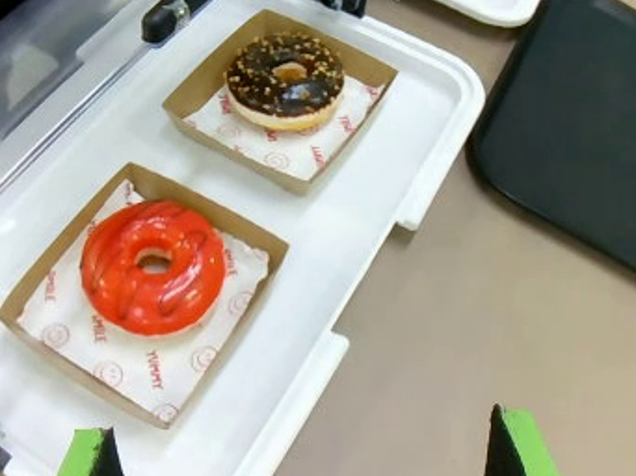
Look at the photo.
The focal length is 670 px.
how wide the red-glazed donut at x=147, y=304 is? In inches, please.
That'd be about 3.6 in.
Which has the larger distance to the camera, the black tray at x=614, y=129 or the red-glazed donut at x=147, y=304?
The black tray is the more distant one.
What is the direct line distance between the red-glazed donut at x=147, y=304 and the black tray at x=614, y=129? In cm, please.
About 44.8 cm apart.
